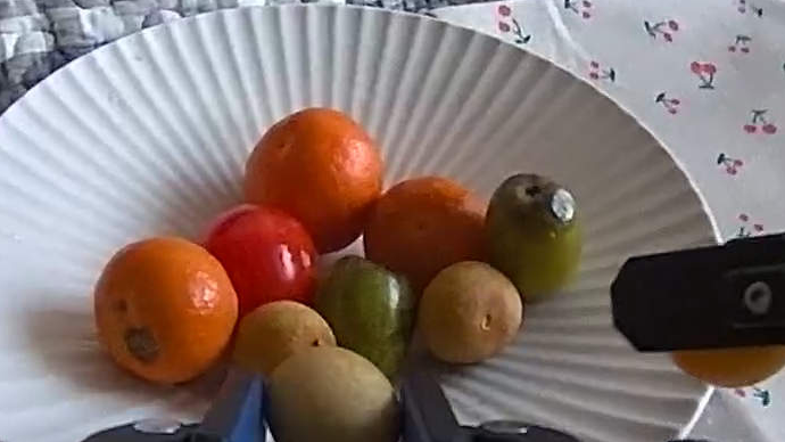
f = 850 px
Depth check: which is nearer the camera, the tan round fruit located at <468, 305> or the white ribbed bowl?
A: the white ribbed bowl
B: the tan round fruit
B
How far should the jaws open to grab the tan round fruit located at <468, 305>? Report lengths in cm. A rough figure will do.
3 cm
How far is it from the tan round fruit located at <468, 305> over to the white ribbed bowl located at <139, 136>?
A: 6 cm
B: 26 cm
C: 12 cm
C
